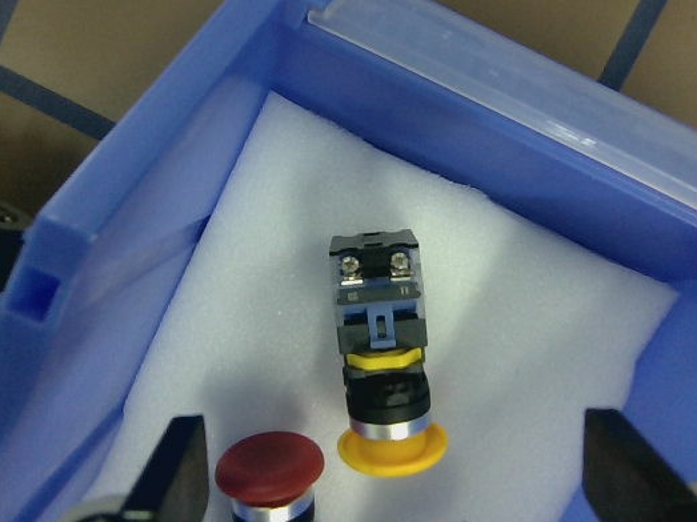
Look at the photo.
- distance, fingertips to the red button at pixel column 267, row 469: 75 mm
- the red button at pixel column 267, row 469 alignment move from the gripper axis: left: 39 mm, then down: 40 mm
